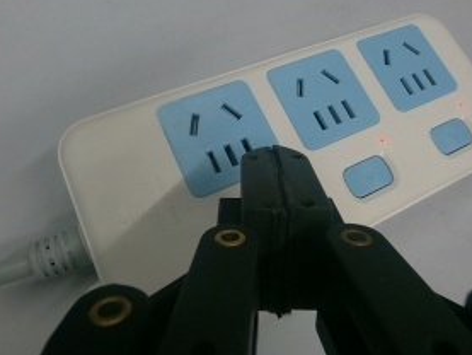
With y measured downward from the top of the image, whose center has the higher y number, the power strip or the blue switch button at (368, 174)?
the blue switch button
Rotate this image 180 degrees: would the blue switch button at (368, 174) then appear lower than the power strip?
no
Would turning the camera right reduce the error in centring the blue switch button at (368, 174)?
yes
